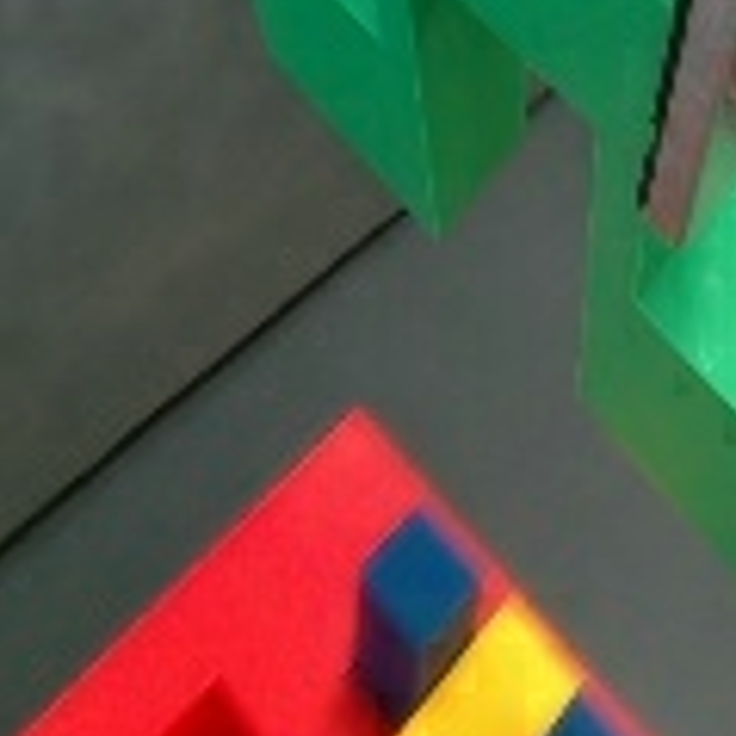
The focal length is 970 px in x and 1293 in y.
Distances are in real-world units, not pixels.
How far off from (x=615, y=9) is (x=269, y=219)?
1.294 feet

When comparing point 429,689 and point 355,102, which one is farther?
point 429,689

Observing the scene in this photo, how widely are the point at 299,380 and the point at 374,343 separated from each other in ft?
0.139

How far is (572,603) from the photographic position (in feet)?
1.453

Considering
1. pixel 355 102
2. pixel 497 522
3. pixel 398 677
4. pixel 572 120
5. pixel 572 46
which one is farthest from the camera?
pixel 572 120

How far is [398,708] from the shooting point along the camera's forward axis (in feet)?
1.126

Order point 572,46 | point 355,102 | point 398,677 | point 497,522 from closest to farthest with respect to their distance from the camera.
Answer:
point 572,46 < point 355,102 < point 398,677 < point 497,522

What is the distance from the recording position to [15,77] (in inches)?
17.16

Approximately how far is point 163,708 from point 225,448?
0.135 metres

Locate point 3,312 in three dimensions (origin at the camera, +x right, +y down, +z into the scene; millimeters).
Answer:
(-158, -19, 438)

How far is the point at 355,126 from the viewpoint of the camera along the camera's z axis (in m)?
0.225

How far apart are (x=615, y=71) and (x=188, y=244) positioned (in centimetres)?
37.4

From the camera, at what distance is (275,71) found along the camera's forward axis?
1.659 ft

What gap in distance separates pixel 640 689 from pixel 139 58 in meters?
0.316

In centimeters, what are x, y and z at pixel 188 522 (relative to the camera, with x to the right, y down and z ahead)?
(-8.0, 5.1, 45.7)

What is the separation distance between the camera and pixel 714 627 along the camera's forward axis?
43.8cm

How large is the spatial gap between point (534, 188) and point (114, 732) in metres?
0.340

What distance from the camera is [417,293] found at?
0.531 m

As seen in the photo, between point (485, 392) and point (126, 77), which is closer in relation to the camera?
point (126, 77)

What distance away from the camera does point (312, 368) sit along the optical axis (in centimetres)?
50.2

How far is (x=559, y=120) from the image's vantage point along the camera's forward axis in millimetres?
608

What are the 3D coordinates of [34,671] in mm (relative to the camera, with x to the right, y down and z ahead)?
(-135, 91, 421)

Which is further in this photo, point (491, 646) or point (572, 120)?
point (572, 120)
